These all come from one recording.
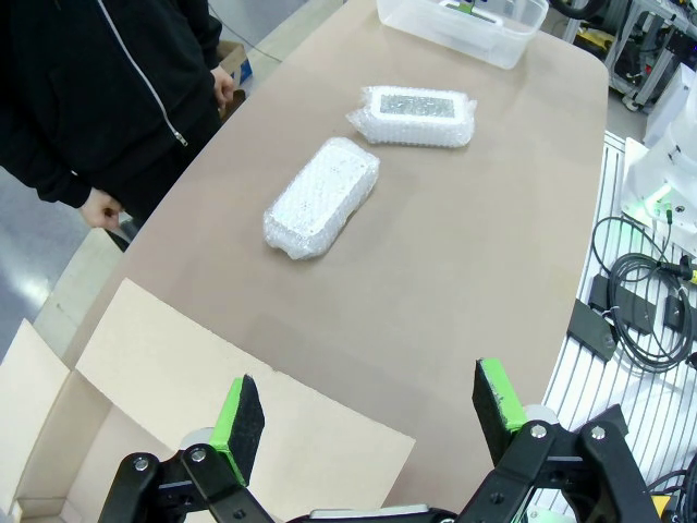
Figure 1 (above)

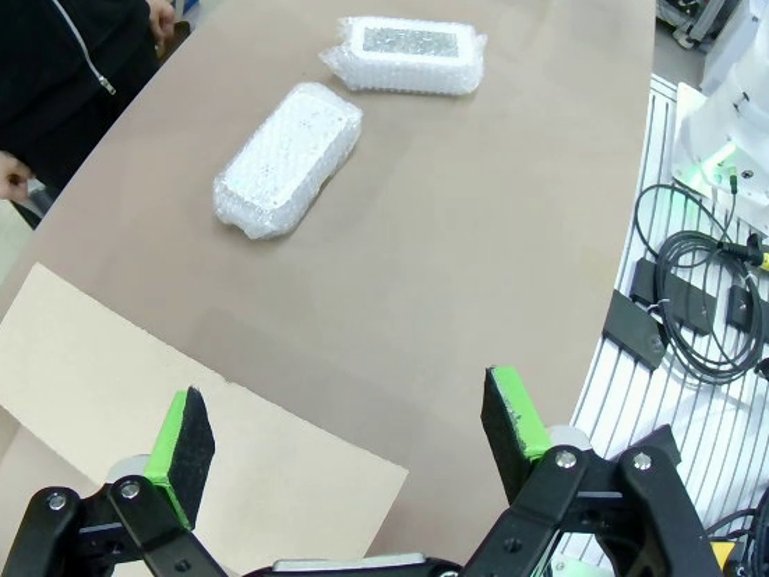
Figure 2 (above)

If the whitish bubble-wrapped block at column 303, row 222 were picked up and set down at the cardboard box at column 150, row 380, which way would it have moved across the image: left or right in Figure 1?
Left

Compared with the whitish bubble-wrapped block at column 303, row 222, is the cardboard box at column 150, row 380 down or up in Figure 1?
Down

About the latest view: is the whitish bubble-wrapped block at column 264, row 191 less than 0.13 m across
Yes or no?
Yes

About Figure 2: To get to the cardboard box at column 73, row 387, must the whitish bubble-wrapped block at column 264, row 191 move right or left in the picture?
Left

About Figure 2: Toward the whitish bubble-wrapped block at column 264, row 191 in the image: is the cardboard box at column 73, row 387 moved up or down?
Up

